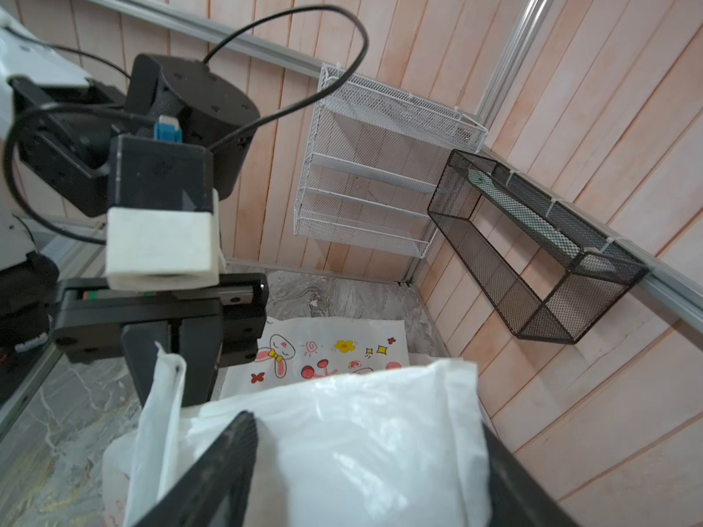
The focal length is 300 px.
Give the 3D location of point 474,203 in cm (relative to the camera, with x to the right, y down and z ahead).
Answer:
(27.7, -12.6, 65.4)

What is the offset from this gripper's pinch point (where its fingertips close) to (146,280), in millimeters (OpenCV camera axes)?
(-74, -44, 9)

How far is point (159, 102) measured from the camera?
181mm

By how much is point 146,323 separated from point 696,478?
1.805ft

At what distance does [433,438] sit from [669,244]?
468 mm

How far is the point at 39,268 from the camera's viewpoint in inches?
15.35

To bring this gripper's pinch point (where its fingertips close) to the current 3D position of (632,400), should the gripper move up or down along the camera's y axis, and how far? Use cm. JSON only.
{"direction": "down", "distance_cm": 11.8}

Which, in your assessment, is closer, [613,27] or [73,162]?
[73,162]

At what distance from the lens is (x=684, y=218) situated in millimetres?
351

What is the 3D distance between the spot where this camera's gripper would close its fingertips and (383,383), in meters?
0.015

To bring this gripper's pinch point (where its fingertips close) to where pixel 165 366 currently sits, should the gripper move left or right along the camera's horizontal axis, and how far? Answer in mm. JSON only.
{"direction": "left", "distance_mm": 80}

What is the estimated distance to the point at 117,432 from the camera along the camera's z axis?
1.328 ft

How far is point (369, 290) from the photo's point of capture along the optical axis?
2.599 ft

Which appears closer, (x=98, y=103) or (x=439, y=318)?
(x=98, y=103)

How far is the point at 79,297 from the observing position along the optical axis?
152mm

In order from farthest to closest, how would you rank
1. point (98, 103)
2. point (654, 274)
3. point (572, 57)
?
1. point (572, 57)
2. point (654, 274)
3. point (98, 103)

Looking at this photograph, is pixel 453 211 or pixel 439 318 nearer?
pixel 453 211

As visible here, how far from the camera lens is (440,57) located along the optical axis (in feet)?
2.033

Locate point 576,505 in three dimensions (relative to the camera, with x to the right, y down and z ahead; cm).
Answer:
(33.1, 33.0, 42.7)

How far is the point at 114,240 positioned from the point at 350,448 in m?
0.101

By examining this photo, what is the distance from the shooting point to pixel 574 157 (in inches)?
19.24

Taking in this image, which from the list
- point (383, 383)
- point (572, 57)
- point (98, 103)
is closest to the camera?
point (383, 383)

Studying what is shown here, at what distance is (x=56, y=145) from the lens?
0.625ft

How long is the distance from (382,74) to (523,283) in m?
0.480

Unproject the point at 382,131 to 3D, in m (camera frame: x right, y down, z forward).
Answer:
(0.065, -0.263, 0.622)

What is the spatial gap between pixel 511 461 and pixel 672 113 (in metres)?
0.537

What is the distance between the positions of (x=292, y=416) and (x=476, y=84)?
76.7 cm
